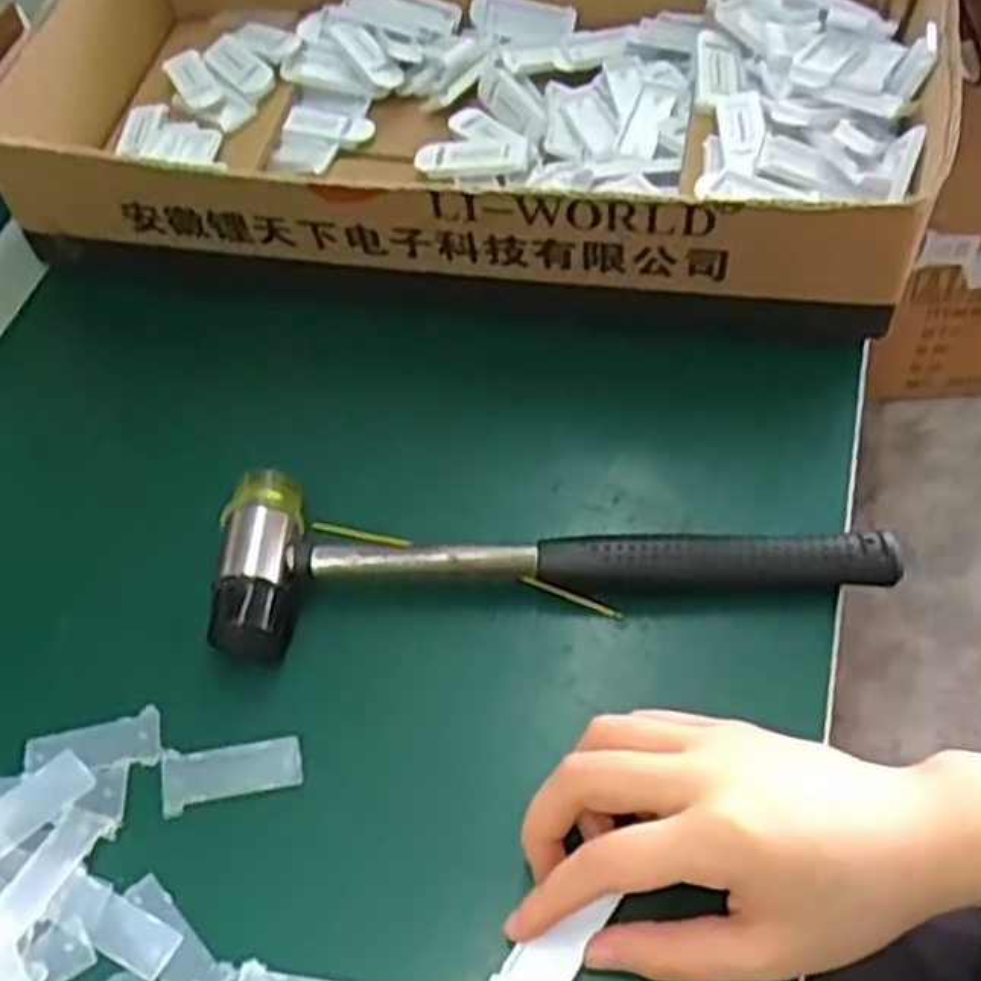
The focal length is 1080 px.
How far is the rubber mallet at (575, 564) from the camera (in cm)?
40.5
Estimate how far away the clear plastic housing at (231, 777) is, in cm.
37.6
